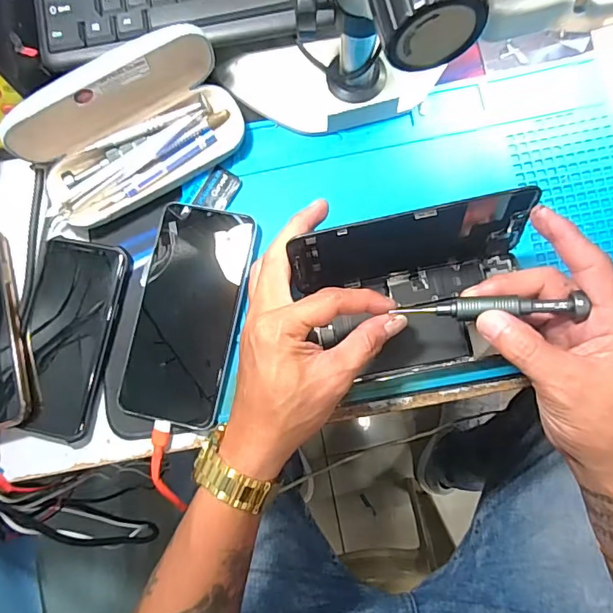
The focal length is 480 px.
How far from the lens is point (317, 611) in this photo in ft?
1.595

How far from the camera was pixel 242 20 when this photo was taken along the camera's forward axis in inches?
14.24

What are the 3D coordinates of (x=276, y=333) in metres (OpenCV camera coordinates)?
(-0.019, 0.017, 0.291)

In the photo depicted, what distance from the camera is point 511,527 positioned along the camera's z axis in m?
0.514

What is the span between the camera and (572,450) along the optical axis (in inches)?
11.13

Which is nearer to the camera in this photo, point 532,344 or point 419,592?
point 532,344

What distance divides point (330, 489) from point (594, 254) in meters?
0.873

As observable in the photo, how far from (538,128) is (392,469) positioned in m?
0.809

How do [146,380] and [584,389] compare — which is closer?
[584,389]

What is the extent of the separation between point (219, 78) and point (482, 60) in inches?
8.29

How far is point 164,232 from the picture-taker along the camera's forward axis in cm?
67.9

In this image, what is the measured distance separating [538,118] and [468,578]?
445mm

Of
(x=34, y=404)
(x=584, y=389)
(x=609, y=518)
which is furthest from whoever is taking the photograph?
(x=34, y=404)

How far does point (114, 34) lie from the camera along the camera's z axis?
0.359m

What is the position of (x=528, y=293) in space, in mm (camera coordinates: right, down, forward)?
(133, -7, 298)

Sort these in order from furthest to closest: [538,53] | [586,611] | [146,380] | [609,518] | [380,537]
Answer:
[380,537] → [146,380] → [586,611] → [538,53] → [609,518]

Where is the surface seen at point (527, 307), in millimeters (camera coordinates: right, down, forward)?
(130, 1, 292)

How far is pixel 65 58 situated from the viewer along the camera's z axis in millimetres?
362

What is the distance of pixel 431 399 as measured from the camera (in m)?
0.360

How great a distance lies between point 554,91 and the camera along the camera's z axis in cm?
39.0

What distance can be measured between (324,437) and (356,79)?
818 millimetres

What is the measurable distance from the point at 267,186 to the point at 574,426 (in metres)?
0.270

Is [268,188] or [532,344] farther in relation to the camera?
[268,188]
